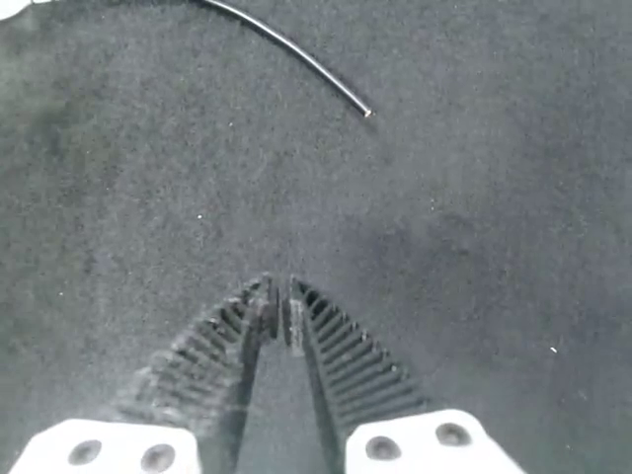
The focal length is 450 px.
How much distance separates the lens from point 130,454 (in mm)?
71

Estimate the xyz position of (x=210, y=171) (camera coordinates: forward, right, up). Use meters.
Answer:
(0.176, -0.039, 0.023)

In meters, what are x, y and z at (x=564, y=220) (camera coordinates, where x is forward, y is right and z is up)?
(0.186, 0.105, 0.004)

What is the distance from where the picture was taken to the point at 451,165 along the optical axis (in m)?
0.184

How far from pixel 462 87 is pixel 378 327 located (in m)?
0.104

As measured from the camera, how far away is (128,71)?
0.175 meters

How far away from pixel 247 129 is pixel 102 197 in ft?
0.201

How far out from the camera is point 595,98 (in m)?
0.190

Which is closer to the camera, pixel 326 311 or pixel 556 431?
pixel 326 311

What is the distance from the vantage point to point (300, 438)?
0.174 m

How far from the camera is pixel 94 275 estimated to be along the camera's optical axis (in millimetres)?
171

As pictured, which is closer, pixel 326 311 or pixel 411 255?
pixel 326 311

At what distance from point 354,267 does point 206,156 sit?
0.073m

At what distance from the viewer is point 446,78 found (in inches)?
7.29

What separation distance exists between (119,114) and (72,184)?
3.2cm

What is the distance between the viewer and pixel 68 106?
17.2cm

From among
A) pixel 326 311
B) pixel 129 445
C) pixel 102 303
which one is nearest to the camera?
pixel 129 445

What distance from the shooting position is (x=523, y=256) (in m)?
0.184

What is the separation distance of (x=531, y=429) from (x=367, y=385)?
129 millimetres

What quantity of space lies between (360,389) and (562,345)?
133mm

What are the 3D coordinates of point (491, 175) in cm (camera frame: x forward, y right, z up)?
(18.5, 7.4, 2.3)

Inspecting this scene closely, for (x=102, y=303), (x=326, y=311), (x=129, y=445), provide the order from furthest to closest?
(x=102, y=303)
(x=326, y=311)
(x=129, y=445)

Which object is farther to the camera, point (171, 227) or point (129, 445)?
point (171, 227)
